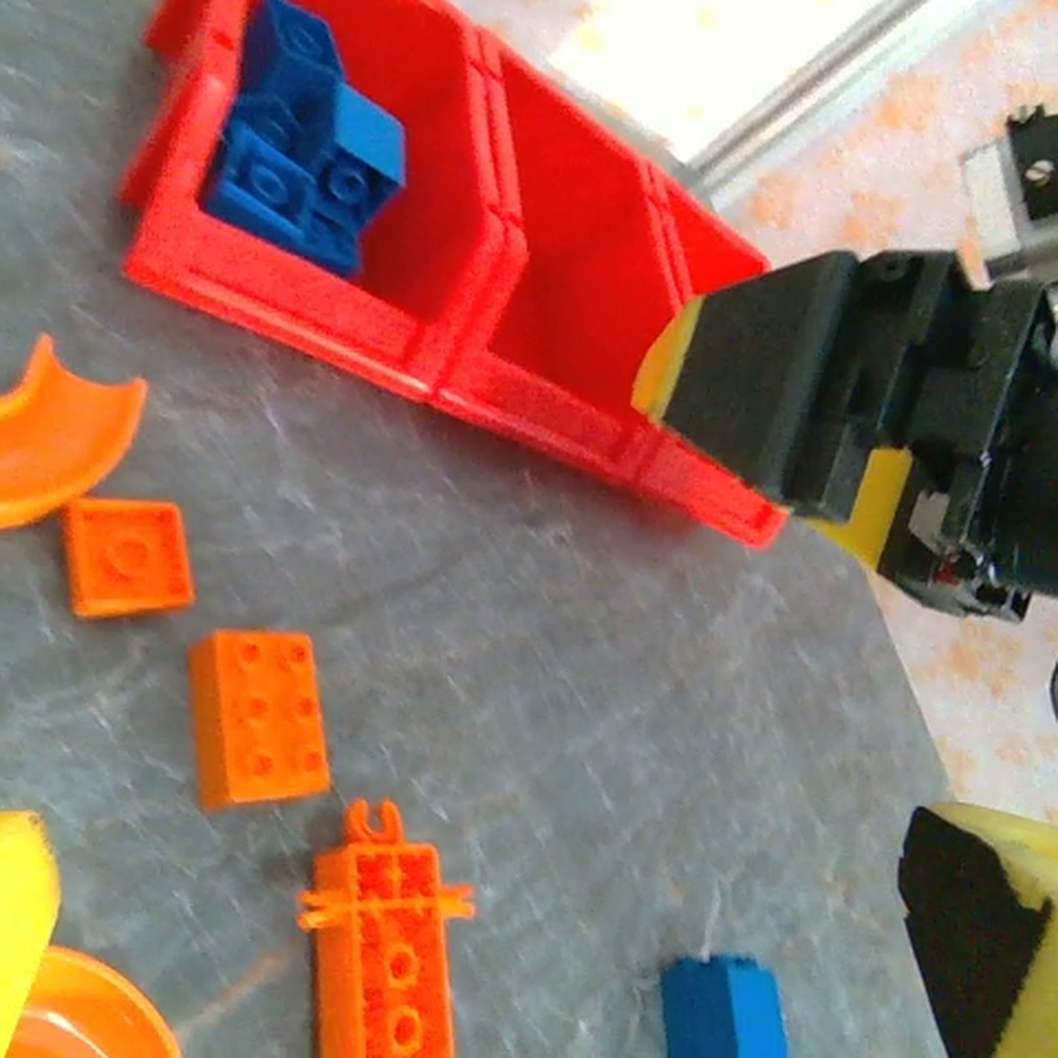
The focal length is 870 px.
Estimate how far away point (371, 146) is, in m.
0.329
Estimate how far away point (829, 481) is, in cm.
19.6
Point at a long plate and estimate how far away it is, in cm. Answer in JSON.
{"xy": [384, 926], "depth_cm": 24.8}
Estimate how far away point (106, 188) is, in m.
0.312
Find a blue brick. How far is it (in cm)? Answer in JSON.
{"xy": [726, 1015], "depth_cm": 31.1}
